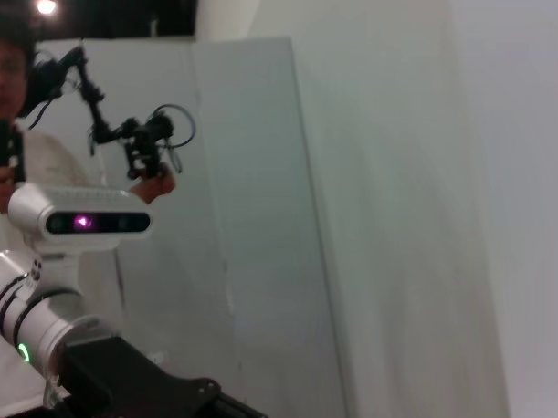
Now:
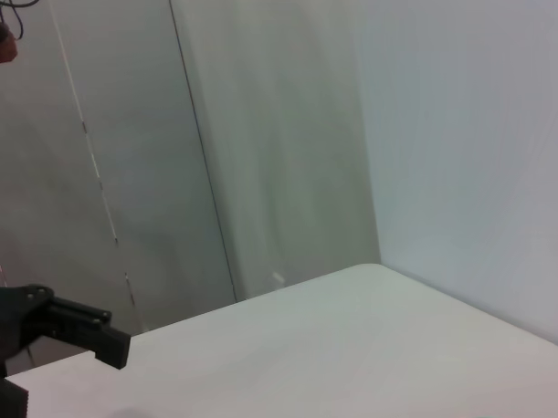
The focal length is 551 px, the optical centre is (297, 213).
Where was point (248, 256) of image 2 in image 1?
[368, 400]
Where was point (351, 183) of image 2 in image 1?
[479, 345]
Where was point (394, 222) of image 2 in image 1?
[527, 397]
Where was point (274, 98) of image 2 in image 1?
[403, 251]
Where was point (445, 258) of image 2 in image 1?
out of view
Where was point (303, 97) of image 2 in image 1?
[432, 254]
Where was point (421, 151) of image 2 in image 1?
[555, 332]
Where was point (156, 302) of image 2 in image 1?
out of view
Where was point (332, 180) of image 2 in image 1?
[460, 338]
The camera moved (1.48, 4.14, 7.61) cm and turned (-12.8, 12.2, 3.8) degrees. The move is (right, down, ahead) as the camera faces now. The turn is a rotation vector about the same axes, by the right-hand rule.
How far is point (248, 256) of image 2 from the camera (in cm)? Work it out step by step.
In image 1: (368, 400)
Lens distortion: small
With the camera's turn undone = (368, 400) rotated by (12.8, -12.2, -3.8) degrees = (257, 268)
Disparity in y = 268 - 256 = 12 px
Pixels from centre = 268 - 213 = 55 px
Depth = (focal length * move down - pixels from centre * move ahead) / disparity = (551 * 4.14 - 55 * 7.61) / 12 = (2281.14 - 418.55) / 12 = 1862.59 / 12 = 155.2 cm
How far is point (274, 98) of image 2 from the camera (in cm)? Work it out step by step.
In image 1: (403, 251)
Lens distortion: small
With the camera's turn undone = (403, 251) rotated by (12.8, -12.2, -3.8) degrees = (283, 124)
Disparity in y = 124 - 98 = 26 px
Pixels from centre = 124 - 213 = -89 px
Depth = (focal length * move down - pixels from centre * move ahead) / disparity = (551 * 4.14 - (-89) * 7.61) / 26 = (2281.14 - (-677.29)) / 26 = 2958.43 / 26 = 113.8 cm
